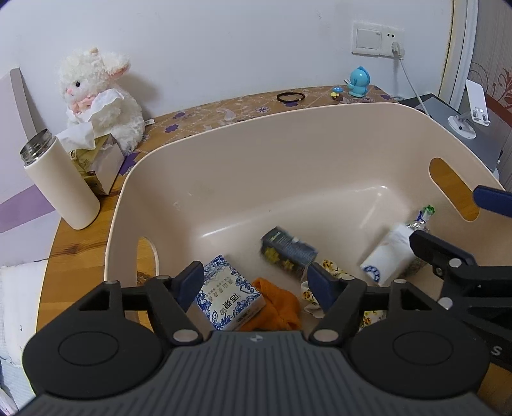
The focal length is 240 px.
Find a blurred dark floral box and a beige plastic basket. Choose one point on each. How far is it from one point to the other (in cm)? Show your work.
Blurred dark floral box: pixel (288, 252), depth ≈ 21.2 cm
Beige plastic basket: pixel (288, 153), depth ≈ 22.5 cm
Offset in the image plane ≈ 9.3 cm
Depth offset = 22.5 − 21.2 = 1.3 cm
Straight-line distance = √(offset in the image plane² + depth offset²) = √(9.3² + 1.3²) = 9.4 cm
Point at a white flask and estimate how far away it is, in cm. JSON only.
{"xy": [59, 182], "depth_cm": 23.0}
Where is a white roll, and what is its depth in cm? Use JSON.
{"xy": [388, 256], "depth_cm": 18.3}
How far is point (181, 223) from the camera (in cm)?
23.6
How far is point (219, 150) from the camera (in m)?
0.203
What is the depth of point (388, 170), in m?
0.258
